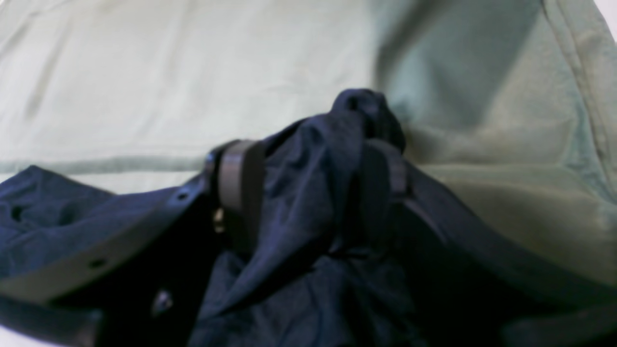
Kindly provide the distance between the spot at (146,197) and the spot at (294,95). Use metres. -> 0.139 meters
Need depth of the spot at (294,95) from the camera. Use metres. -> 0.213 meters
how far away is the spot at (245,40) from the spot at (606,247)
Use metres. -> 0.293 meters
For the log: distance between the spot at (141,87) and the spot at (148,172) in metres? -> 0.088 meters
